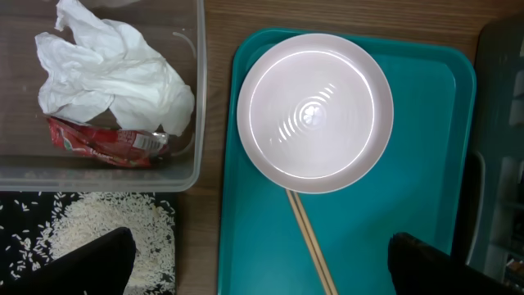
The approach depth from the fingertips to the red wrapper @ column 124, row 147 is about 20.1 cm.
Measured in the wrist cam image, the thin wooden chopstick @ column 313, row 247's vertical distance from the end effector's aim line is 19.8 cm down.
The arm's lateral step to align the jaws with the thin wooden chopstick @ column 313, row 247 is 6.8 cm to the right.
The plate @ column 315, row 106 lies roughly 25.6 cm from the fingertips.
Along the gripper's pointing direction, the thin wooden chopstick @ column 313, row 247 lies ahead of the fingertips by 18.6 cm.
